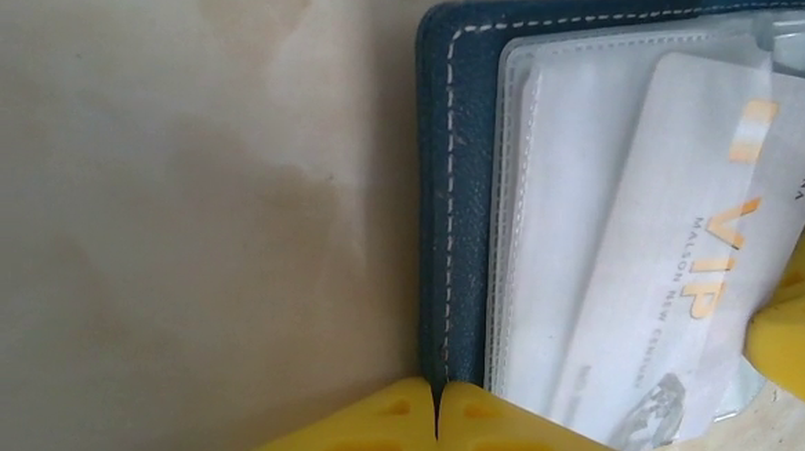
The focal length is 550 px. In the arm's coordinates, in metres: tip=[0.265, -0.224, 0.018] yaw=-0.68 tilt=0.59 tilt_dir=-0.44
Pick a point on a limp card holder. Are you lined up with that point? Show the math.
Limp card holder: pixel (449, 222)
Going straight down, the gripper lands at: (422, 395)
Error right in the picture ≈ 0.000 m
Error up in the picture ≈ 0.036 m
Picture right, in the arm's axes = (cos(yaw), sin(yaw)) = (cos(-0.68), sin(-0.68)) = (0.778, -0.629)
Picture up, in the arm's axes = (-sin(yaw), cos(yaw)) = (0.629, 0.778)
Move = error right × picture right + error up × picture up = 0.000 × (0.778, -0.629) + 0.036 × (0.629, 0.778) = (0.023, 0.028) m
Target = tip + move = (0.265, -0.224) + (0.023, 0.028) = (0.288, -0.196) m
Distance to move = √(0.023² + 0.028²) = 0.036 m
Lined up (within 0.02 m)? 0.036 ≥ 0.02, so no
